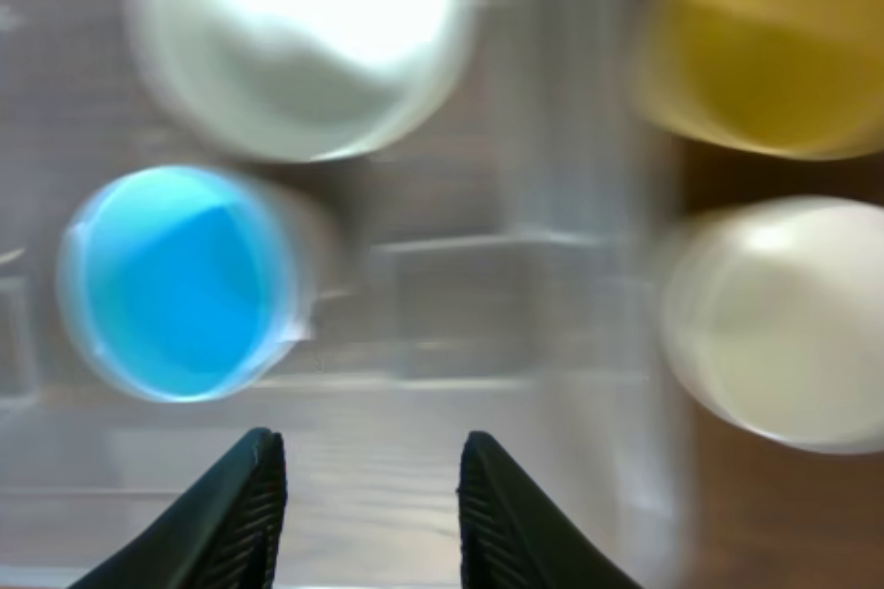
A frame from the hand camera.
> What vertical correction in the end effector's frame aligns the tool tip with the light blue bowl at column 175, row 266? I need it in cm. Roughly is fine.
2 centimeters down.
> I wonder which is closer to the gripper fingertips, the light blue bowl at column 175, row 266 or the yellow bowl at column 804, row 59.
The light blue bowl.
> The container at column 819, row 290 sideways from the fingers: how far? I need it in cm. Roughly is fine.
15 centimeters to the right.
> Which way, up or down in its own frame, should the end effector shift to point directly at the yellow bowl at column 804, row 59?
Up.
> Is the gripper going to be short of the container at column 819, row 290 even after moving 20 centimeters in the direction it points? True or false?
False.
